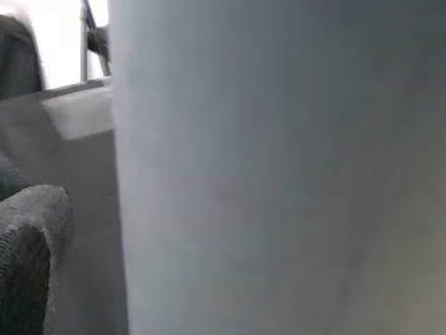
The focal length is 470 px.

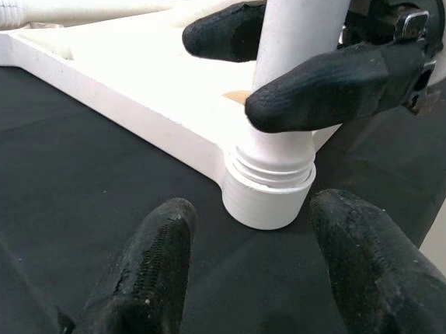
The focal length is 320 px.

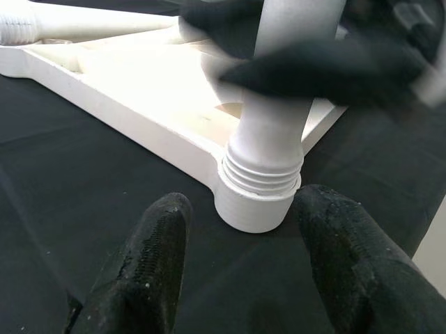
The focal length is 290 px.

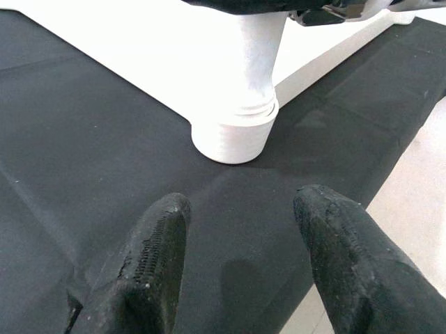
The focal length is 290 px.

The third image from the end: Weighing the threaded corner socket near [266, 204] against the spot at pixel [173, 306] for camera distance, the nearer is the spot at pixel [173, 306].
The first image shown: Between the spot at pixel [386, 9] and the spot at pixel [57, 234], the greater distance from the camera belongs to the spot at pixel [57, 234].
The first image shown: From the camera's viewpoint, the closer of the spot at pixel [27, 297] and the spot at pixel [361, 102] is the spot at pixel [361, 102].
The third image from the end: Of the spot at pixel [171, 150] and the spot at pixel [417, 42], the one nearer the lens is the spot at pixel [417, 42].
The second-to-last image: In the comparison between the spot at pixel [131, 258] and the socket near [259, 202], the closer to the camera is the spot at pixel [131, 258].
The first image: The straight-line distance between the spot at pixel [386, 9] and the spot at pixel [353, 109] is 0.4 inches.
